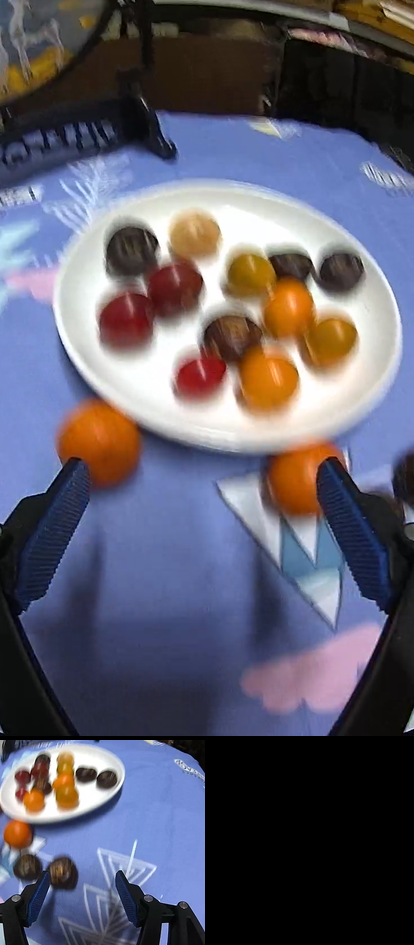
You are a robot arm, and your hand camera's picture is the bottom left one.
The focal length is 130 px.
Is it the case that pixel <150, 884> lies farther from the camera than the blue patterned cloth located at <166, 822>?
No.
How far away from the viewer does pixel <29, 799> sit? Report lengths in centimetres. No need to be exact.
About 17 cm.
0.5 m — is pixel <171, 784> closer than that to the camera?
Yes.
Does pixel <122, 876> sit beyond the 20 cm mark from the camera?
No.
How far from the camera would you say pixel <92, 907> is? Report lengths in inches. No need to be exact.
Maybe 6 in.
